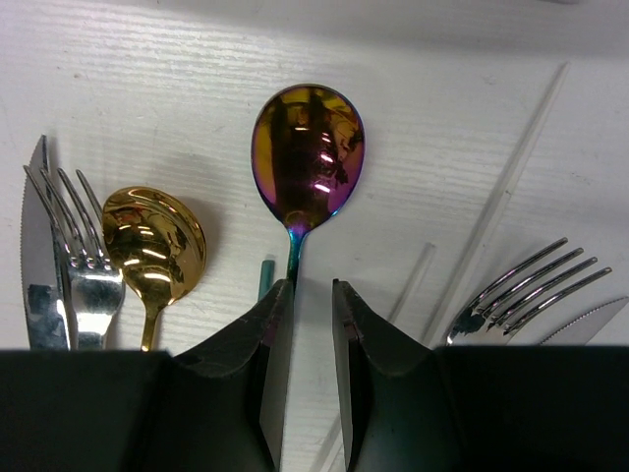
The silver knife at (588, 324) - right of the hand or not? Yes
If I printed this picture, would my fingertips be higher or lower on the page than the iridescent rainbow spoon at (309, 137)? Lower
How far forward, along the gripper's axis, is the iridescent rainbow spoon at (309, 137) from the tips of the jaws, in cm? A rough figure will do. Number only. 3
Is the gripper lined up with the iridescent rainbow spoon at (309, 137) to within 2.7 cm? No
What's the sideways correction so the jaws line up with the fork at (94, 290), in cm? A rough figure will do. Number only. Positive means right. -9
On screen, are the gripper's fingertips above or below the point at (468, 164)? Below
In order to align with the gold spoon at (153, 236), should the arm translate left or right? left
